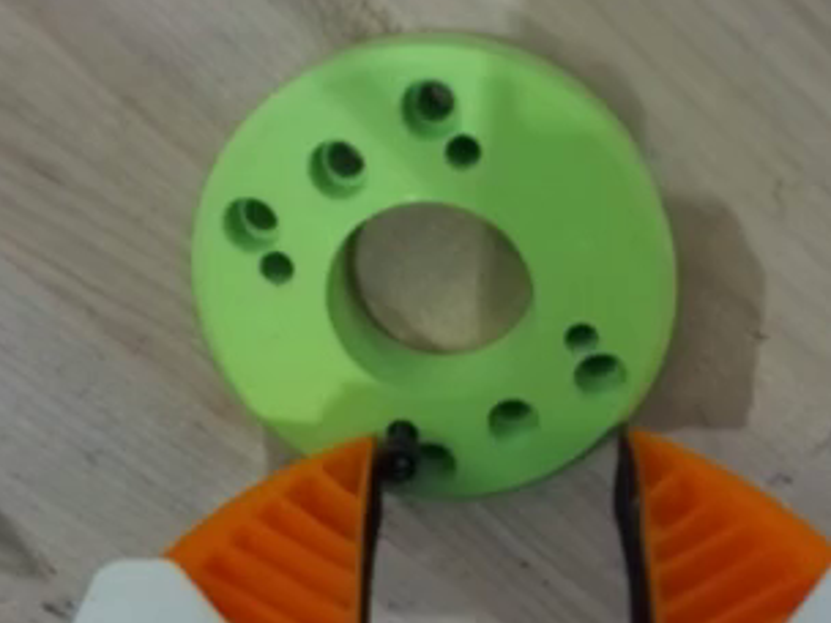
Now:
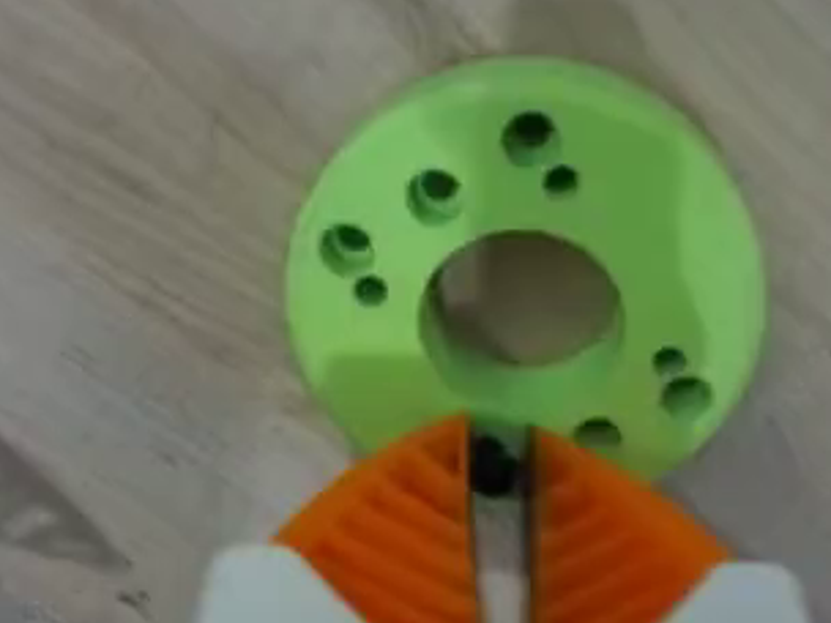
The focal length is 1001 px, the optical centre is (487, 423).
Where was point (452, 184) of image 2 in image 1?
[356, 157]
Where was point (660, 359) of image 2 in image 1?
[572, 336]
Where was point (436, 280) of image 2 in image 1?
[344, 256]
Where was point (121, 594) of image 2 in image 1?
[46, 604]
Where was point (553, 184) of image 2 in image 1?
[456, 155]
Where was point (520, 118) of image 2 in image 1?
[421, 88]
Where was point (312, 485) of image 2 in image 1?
[237, 483]
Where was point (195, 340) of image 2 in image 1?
[112, 331]
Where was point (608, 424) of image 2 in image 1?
[523, 406]
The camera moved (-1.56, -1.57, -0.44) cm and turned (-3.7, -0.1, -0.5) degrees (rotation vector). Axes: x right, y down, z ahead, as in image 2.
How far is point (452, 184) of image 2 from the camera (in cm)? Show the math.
In image 1: (356, 157)
Lens distortion: small
With the camera's turn undone = (356, 157) rotated by (3.7, 0.1, 0.5) degrees = (358, 85)
Parallax in y = 85 − 184 = -99 px
Pixels from centre = 85 − 423 = -338 px
Depth = (focal length × move down − pixels from centre × move ahead) ÷ parallax = (1001 × (-1.57) − (-338) × (-0.44)) ÷ (-99) = (-1571.57 − 148.72) ÷ (-99) = -1720.29 ÷ (-99) = 17.4 cm
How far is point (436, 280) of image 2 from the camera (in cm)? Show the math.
In image 1: (344, 256)
Lens distortion: small
With the camera's turn undone = (344, 256) rotated by (3.7, 0.1, 0.5) degrees = (346, 188)
Parallax in y = 188 − 280 = -92 px
Pixels from centre = 188 − 423 = -235 px
Depth = (focal length × move down − pixels from centre × move ahead) ÷ parallax = (1001 × (-1.57) − (-235) × (-0.44)) ÷ (-92) = (-1571.57 − 103.4) ÷ (-92) = -1674.97 ÷ (-92) = 18.2 cm
